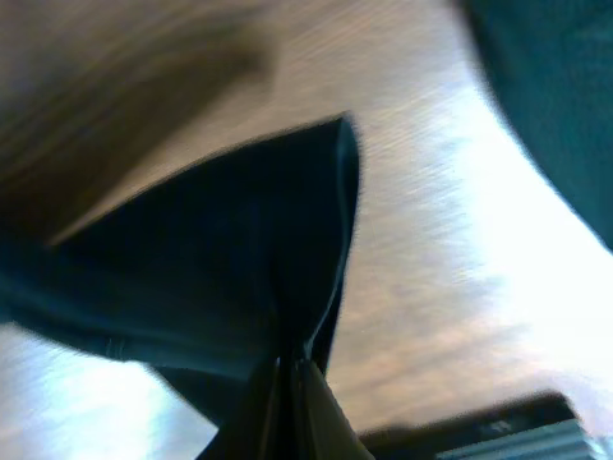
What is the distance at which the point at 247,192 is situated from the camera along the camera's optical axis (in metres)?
0.21

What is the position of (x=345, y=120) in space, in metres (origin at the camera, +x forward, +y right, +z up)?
(0.206, 0.019, 0.054)

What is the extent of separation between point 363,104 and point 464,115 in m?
0.05

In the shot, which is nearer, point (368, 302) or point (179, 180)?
point (179, 180)

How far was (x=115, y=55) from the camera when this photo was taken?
0.650 feet

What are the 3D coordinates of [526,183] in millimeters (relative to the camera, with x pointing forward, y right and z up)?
(224, 116, 25)

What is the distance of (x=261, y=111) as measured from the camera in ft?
0.69

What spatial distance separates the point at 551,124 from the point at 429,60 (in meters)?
0.07

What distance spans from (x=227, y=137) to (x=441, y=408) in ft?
0.83

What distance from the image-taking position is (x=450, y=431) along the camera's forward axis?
0.33 meters

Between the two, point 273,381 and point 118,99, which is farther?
point 118,99

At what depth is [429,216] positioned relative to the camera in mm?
237

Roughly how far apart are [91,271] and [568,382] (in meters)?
0.33

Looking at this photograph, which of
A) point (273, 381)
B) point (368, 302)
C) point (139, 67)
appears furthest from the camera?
point (368, 302)

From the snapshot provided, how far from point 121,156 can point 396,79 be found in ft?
0.50

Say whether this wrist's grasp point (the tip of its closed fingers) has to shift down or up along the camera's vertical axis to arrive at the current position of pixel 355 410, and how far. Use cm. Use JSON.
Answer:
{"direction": "down", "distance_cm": 10.6}

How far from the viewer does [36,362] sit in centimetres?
31.4

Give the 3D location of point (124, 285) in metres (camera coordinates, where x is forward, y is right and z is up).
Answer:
(0.246, -0.111, -0.034)

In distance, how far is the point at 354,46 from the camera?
0.19m

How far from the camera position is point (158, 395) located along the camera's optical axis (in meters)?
0.33

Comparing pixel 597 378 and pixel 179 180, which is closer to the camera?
pixel 179 180

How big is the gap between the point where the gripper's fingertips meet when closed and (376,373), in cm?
22.6

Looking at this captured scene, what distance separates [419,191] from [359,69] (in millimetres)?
73

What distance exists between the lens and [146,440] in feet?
1.18

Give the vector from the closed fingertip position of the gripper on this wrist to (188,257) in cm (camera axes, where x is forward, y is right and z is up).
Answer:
(13.6, -6.1, 1.9)

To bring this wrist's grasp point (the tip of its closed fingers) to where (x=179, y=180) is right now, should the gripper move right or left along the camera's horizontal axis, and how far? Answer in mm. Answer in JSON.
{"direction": "left", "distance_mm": 65}

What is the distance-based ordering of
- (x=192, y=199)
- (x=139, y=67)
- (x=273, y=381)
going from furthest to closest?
(x=192, y=199)
(x=139, y=67)
(x=273, y=381)
